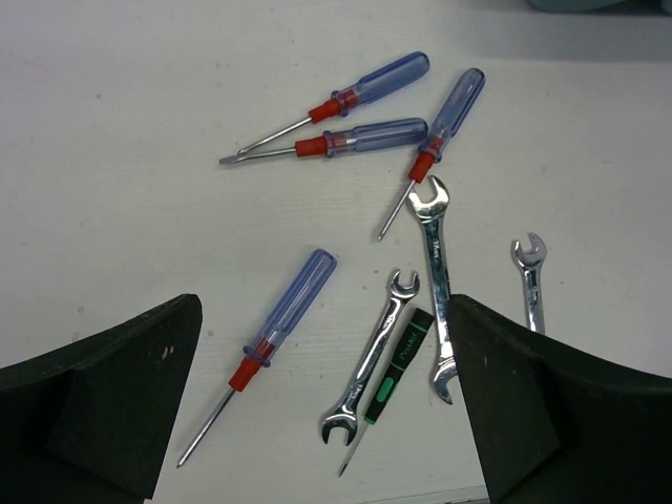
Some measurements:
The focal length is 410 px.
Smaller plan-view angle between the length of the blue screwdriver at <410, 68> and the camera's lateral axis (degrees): 30
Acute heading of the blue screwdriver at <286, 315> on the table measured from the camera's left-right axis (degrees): 54
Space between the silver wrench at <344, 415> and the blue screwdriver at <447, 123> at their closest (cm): 2.7
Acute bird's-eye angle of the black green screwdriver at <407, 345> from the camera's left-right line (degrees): 62
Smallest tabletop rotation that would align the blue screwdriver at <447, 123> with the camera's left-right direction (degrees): 58
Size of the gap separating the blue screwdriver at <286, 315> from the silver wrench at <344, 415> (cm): 4.5
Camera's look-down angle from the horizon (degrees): 81
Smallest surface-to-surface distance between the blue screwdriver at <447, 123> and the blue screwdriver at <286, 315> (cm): 3.7
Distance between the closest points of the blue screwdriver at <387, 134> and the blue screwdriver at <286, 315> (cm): 6.7
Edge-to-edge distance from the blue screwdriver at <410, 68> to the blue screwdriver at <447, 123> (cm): 2.5
